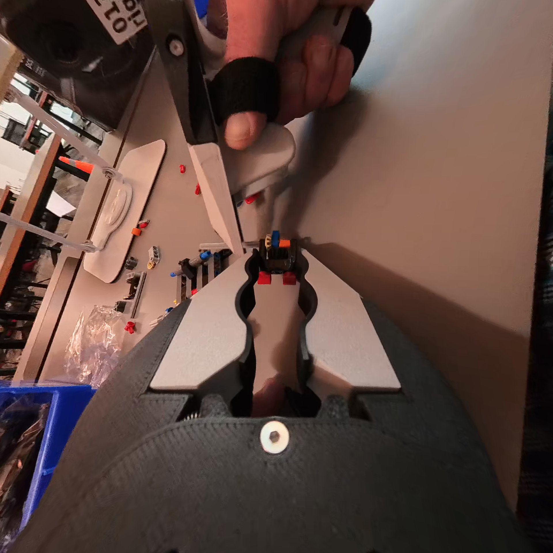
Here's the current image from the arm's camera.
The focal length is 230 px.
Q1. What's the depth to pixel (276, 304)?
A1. approximately 16.2 centimetres

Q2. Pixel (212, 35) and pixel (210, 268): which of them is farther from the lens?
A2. pixel (210, 268)

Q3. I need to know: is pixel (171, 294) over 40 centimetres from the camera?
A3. no

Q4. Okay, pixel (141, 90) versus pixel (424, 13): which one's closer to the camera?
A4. pixel (424, 13)

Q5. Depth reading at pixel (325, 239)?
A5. approximately 15.2 centimetres

